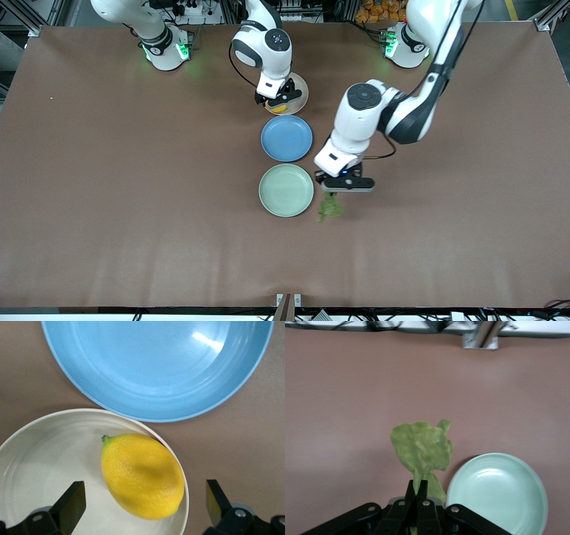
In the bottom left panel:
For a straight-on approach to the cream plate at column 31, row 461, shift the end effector 12cm to the left and 0cm up.
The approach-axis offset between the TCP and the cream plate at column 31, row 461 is 4cm.
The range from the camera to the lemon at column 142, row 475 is 17cm.
